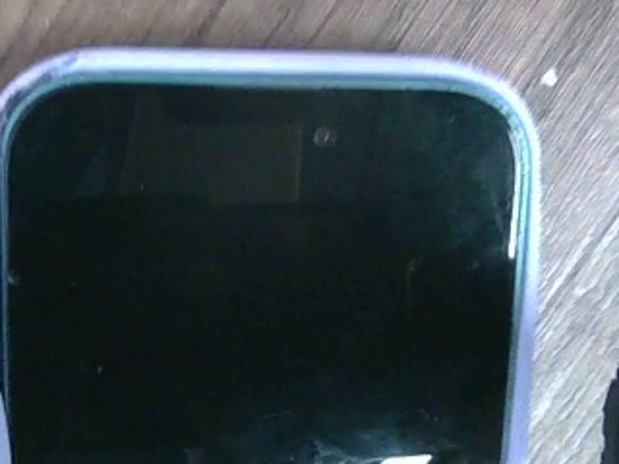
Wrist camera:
What vertical jog, in the end effector's frame, puts the fingertips in line with the case lip?
a) up 38 mm
b) down 38 mm
Answer:
a
Question for the scene: gripper goes 10 mm ahead in its facing direction — is the case lip still beyond it?
a) Yes
b) No
Answer:
a
Find: distance between gripper tips and the phone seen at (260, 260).
a) 32 mm
b) 21 mm
Answer:
b
By how much, and which way, is the case lip off to the side of the gripper, in millimetres?
Answer:
left 5 mm
